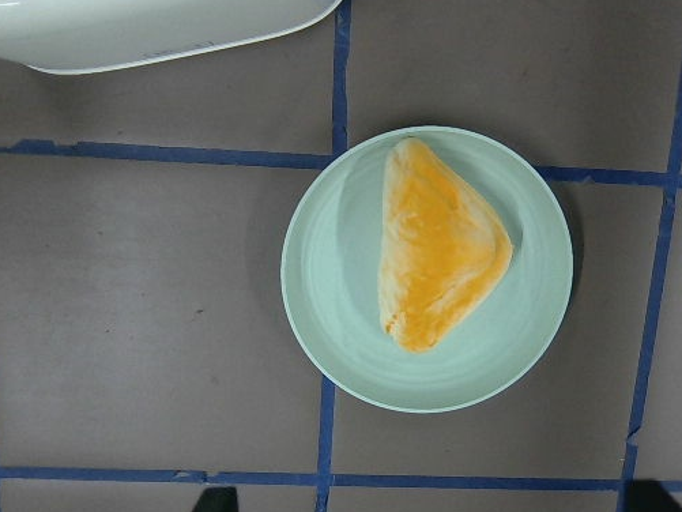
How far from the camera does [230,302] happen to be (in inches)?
17.88

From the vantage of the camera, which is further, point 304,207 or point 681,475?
point 681,475

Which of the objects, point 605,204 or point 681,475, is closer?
point 605,204

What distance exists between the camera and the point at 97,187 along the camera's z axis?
17.34 inches

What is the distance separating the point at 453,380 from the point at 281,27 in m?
0.27

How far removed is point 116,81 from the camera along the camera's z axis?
42.8 cm

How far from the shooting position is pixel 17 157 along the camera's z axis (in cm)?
43.8

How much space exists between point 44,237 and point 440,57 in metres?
0.30

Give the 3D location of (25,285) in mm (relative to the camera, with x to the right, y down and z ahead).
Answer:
(-219, 21, 454)

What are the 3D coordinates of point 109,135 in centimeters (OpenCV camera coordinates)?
(-15.4, -8.1, 43.4)

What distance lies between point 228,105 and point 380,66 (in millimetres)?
106

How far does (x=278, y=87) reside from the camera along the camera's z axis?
0.43m

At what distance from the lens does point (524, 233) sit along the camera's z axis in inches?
17.07

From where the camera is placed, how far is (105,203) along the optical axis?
44.2 centimetres

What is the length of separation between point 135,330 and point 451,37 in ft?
0.98

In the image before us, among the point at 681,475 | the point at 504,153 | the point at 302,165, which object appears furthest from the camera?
the point at 681,475

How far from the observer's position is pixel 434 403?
448 mm

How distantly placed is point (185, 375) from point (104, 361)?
5.8 centimetres

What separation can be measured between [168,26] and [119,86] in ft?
0.38

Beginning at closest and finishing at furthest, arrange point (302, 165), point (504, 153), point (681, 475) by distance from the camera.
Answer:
point (504, 153) → point (302, 165) → point (681, 475)

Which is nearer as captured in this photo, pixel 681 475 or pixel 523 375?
pixel 523 375

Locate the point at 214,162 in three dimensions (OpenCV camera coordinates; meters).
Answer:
(-0.086, -0.063, 0.436)

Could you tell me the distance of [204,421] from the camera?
1.544 ft
